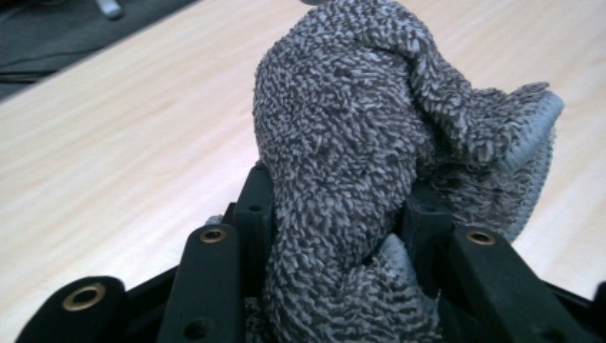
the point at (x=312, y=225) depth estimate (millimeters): 80
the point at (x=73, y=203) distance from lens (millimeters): 241
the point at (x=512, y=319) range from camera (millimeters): 50
